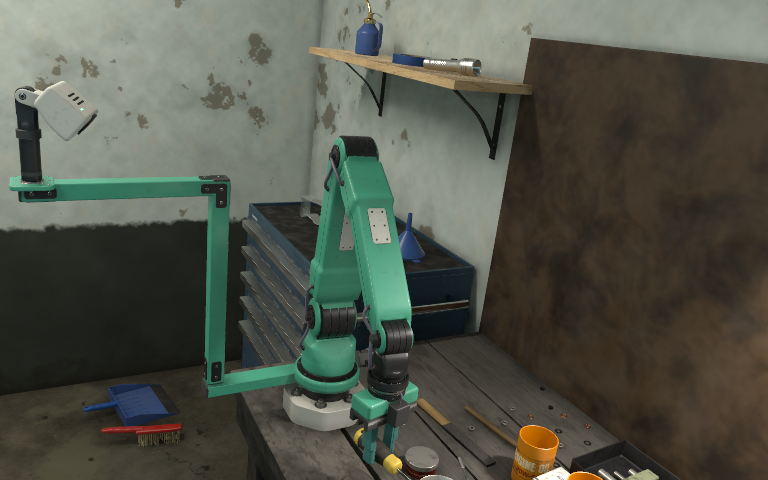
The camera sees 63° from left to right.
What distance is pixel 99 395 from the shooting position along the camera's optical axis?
8.640ft

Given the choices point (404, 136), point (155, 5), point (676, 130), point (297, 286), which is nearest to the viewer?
point (676, 130)

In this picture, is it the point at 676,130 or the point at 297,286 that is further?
the point at 297,286

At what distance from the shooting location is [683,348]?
1.210 metres

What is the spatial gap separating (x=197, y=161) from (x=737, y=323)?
2100 millimetres

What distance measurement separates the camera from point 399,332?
99.4 centimetres

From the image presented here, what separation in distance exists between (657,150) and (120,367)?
2387 mm

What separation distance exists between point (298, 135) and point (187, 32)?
0.618 meters

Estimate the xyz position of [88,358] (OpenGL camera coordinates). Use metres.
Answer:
(-1.254, -0.503, -2.675)

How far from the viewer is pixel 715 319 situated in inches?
45.22

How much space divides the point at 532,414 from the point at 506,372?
0.178 m

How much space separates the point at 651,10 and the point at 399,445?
3.272 ft

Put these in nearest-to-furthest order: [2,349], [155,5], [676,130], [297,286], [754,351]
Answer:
[754,351] → [676,130] → [297,286] → [155,5] → [2,349]

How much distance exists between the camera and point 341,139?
1.117 m

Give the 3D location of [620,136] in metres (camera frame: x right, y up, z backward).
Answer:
(0.492, 0.215, -1.312)

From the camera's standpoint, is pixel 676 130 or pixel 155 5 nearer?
pixel 676 130

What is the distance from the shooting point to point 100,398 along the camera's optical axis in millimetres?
2615

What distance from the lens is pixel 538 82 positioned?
1.516 metres

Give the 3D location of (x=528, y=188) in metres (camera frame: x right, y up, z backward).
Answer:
(0.360, 0.128, -1.570)

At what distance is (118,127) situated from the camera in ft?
7.952

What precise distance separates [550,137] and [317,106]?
147.0 centimetres

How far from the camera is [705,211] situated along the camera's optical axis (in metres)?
1.154

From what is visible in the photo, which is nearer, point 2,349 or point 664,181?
point 664,181
